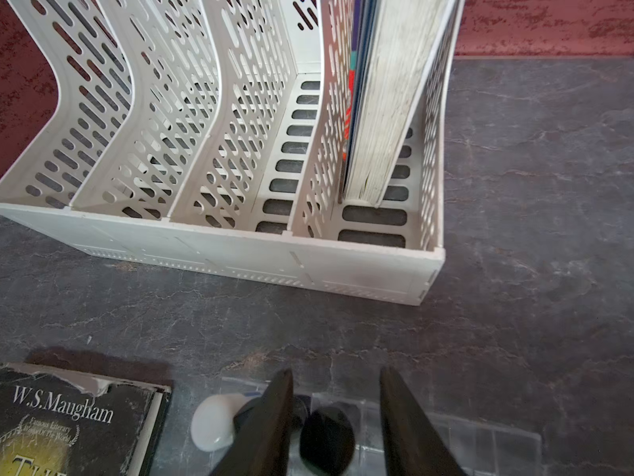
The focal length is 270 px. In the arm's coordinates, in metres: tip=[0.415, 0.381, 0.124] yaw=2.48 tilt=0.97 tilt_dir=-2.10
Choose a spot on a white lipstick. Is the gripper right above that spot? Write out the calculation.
White lipstick: pixel (213, 423)
Spot straight below the gripper: (360, 387)
Gap right in the image ~ -0.051 m
Gap up in the image ~ -0.013 m
Image right, in the arm's axes = (cos(yaw), sin(yaw)) = (cos(2.48), sin(2.48)) = (-0.789, 0.614)
Image up, in the arm's axes = (-sin(yaw), cos(yaw)) = (-0.614, -0.789)
Move = gap right * image right + gap up * image up = -0.051 * (-0.789, 0.614) + (-0.013) * (-0.614, -0.789) = (0.048, -0.021) m
Target = tip + move = (0.415, 0.381) + (0.048, -0.021) = (0.463, 0.360) m
Distance to move = sqrt(0.048**2 + (-0.021)**2) = 0.052 m
Lined up (within 0.02 m)? 0.052 >= 0.02, so no
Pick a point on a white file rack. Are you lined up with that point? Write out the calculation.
White file rack: pixel (244, 256)
Spot straight below the gripper: (360, 387)
Gap right in the image ~ -0.069 m
Gap up in the image ~ 0.071 m
Image right, in the arm's axes = (cos(yaw), sin(yaw)) = (cos(2.48), sin(2.48)) = (-0.789, 0.614)
Image up, in the arm's axes = (-sin(yaw), cos(yaw)) = (-0.614, -0.789)
Move = gap right * image right + gap up * image up = -0.069 * (-0.789, 0.614) + 0.071 * (-0.614, -0.789) = (0.011, -0.098) m
Target = tip + move = (0.415, 0.381) + (0.011, -0.098) = (0.426, 0.283) m
Distance to move = sqrt(0.011**2 + (-0.098)**2) = 0.099 m
Lined up (within 0.02 m)? 0.099 >= 0.02, so no
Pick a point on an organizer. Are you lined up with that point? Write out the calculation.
Organizer: pixel (492, 436)
Spot straight below the gripper: (360, 387)
Gap right in the image ~ 0.081 m
Gap up in the image ~ -0.024 m
Image right, in the arm's axes = (cos(yaw), sin(yaw)) = (cos(2.48), sin(2.48)) = (-0.789, 0.614)
Image up, in the arm's axes = (-sin(yaw), cos(yaw)) = (-0.614, -0.789)
Move = gap right * image right + gap up * image up = 0.081 * (-0.789, 0.614) + (-0.024) * (-0.614, -0.789) = (-0.049, 0.069) m
Target = tip + move = (0.415, 0.381) + (-0.049, 0.069) = (0.366, 0.450) m
Distance to move = sqrt((-0.049)**2 + 0.069**2) = 0.085 m
Lined up (within 0.02 m)? 0.085 >= 0.02, so no
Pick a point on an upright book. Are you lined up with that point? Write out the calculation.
Upright book: pixel (388, 103)
Spot straight below the gripper: (360, 387)
Gap right in the image ~ 0.030 m
Gap up in the image ~ 0.132 m
Image right, in the arm's axes = (cos(yaw), sin(yaw)) = (cos(2.48), sin(2.48)) = (-0.789, 0.614)
Image up, in the arm's axes = (-sin(yaw), cos(yaw)) = (-0.614, -0.789)
Move = gap right * image right + gap up * image up = 0.030 * (-0.789, 0.614) + 0.132 * (-0.614, -0.789) = (-0.105, -0.086) m
Target = tip + move = (0.415, 0.381) + (-0.105, -0.086) = (0.310, 0.295) m
Distance to move = sqrt((-0.105)**2 + (-0.086)**2) = 0.136 m
Lined up (within 0.02 m)? 0.136 >= 0.02, so no
